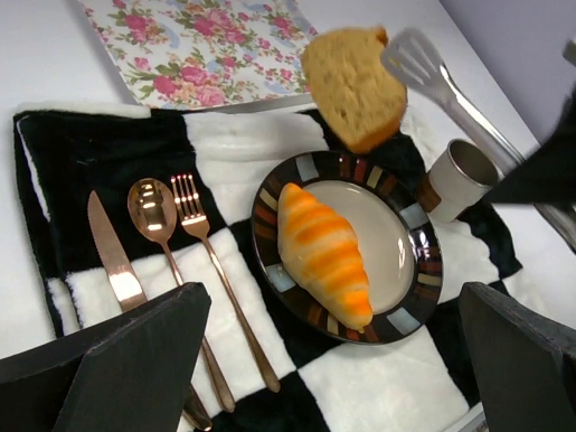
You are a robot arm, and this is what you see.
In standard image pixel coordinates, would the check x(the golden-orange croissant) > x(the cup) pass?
No.
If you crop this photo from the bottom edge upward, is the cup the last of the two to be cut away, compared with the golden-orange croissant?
Yes.
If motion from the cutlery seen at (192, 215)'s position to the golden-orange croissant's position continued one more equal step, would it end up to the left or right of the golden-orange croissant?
Right.
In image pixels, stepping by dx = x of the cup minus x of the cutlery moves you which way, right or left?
Right.
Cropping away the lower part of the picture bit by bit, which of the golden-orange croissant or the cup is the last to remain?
The cup.
